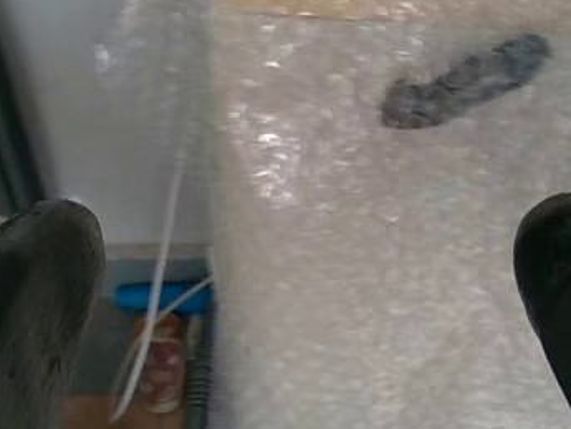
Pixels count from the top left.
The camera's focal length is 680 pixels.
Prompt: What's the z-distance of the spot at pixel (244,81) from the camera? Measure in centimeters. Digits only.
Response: 23.0

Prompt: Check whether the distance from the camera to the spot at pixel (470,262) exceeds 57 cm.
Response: No

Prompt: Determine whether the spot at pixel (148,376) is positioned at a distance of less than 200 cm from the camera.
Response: Yes

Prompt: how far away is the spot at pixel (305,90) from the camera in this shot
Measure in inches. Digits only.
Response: 8.9

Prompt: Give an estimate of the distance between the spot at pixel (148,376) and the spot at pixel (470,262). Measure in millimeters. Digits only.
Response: 740

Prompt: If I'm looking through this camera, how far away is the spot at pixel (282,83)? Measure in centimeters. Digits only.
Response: 22.6

